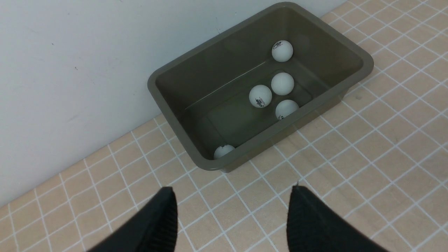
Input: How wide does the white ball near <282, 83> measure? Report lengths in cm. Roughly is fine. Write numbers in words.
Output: Four centimetres
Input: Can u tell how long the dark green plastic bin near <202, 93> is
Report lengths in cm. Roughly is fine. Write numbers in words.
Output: Thirty-one centimetres
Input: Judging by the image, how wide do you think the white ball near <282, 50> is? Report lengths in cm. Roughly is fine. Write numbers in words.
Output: Four centimetres
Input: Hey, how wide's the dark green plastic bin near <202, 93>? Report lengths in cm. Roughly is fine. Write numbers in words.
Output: Twenty-one centimetres
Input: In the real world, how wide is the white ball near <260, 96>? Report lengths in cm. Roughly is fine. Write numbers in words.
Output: Four centimetres
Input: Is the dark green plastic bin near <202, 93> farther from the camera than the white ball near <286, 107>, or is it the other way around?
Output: The dark green plastic bin
